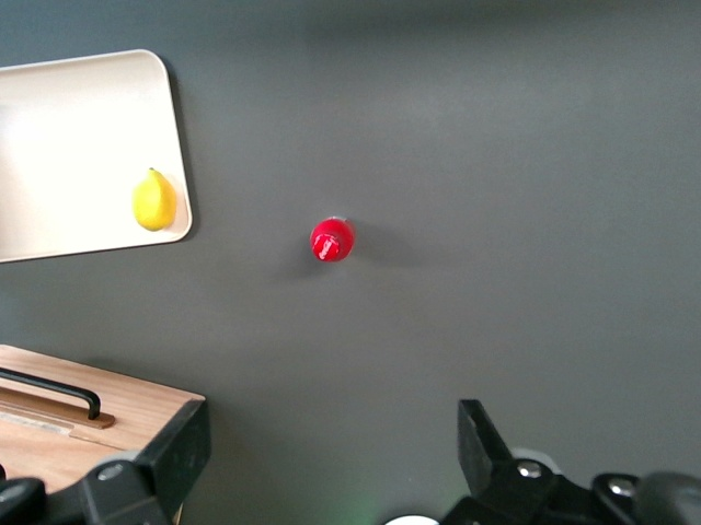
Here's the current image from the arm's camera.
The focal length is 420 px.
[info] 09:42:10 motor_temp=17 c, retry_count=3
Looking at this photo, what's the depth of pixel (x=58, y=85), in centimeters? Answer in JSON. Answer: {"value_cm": 58.5}
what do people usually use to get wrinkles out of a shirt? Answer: an iron or a steamer
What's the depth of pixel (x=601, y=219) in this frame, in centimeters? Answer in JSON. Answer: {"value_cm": 59.6}
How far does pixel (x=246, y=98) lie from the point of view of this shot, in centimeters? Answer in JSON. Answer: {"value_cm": 58.4}
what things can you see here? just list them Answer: pale tray, yellow fruit-shaped item, red object, wooden piece with black handle, black gripper parts
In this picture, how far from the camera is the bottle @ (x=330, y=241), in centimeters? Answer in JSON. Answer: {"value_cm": 45.6}
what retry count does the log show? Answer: 3
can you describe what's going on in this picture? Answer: a grey surface is seen from above, with a pale tray holding a yellow pear- or lemon-shaped item on the left and a small red object near the middle. a wooden box-like piece with a black handle sits at the lower left. black gripper parts reach in along the bottom edge.
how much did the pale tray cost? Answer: i can't tell its price from a photo.
